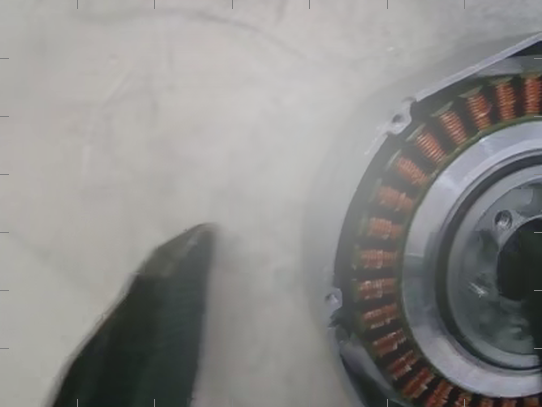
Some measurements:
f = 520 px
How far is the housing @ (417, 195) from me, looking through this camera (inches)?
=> 3.7 in
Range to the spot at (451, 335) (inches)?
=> 3.9 in
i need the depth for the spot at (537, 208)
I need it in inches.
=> 3.7 in
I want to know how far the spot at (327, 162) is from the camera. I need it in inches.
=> 4.3 in
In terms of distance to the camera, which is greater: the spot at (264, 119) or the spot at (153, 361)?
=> the spot at (264, 119)
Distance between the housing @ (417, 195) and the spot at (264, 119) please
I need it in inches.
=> 1.4 in
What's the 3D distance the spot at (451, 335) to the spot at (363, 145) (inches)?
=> 1.6 in
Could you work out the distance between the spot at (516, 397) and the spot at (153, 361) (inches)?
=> 2.9 in
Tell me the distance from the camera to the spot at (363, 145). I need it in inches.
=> 3.8 in
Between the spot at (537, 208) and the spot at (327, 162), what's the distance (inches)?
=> 1.7 in
